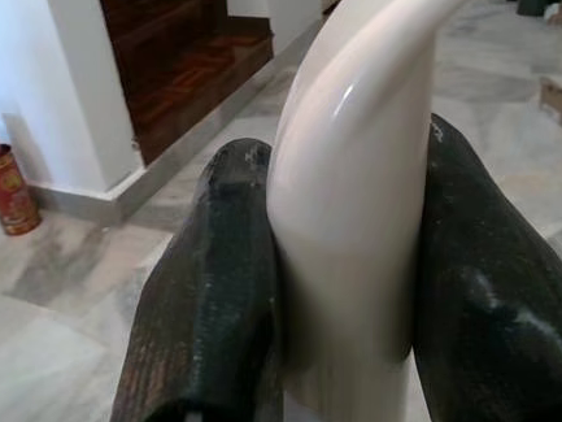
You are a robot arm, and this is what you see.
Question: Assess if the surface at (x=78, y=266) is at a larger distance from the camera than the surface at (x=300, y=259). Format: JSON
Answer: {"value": true}

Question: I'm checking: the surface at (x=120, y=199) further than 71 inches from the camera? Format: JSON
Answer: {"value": false}

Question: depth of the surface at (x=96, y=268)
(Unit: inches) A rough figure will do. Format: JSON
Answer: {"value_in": 47}

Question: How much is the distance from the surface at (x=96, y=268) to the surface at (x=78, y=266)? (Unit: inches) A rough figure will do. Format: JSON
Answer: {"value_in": 2}

